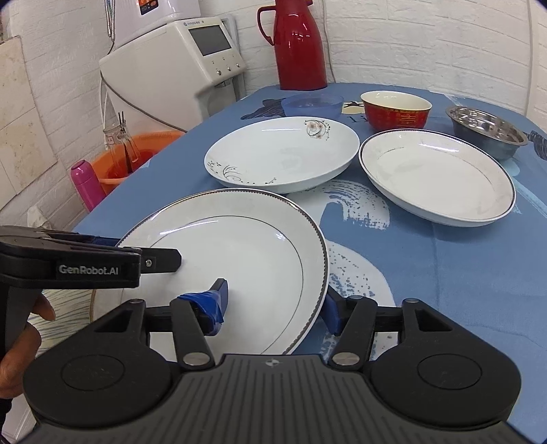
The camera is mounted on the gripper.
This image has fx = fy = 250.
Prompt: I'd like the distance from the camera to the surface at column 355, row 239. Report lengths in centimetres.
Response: 20.4

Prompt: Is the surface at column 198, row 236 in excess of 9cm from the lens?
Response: Yes.

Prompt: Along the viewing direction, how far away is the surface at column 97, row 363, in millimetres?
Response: 45

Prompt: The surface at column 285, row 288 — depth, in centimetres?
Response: 14.8

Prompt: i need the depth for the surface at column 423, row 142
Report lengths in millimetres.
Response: 277

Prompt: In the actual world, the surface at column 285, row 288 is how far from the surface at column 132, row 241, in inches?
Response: 5.0

